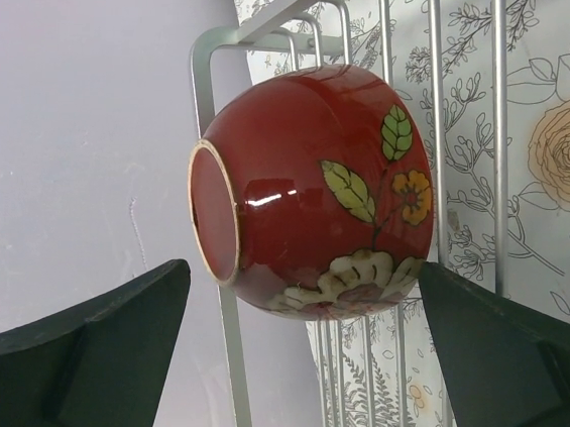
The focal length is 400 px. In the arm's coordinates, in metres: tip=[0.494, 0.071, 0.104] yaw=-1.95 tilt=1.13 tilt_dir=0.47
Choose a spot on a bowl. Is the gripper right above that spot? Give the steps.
Bowl: pixel (310, 191)
Spot straight below the gripper: (304, 268)
Gap right in the image ≈ 0.014 m
Gap up in the image ≈ 0.032 m
Image right, in the arm's axes = (cos(yaw), sin(yaw)) = (cos(-1.95), sin(-1.95)) = (-0.370, -0.929)
Image up, in the arm's axes = (-sin(yaw), cos(yaw)) = (0.929, -0.370)
Move = gap right × image right + gap up × image up = 0.014 × (-0.370, -0.929) + 0.032 × (0.929, -0.370) = (0.025, -0.025) m
Goal = tip + move = (0.494, 0.071) + (0.025, -0.025) = (0.519, 0.046) m
Distance to move = √(0.025² + (-0.025)²) = 0.035 m
Lined up (within 0.02 m)? 0.035 ≥ 0.02, so no
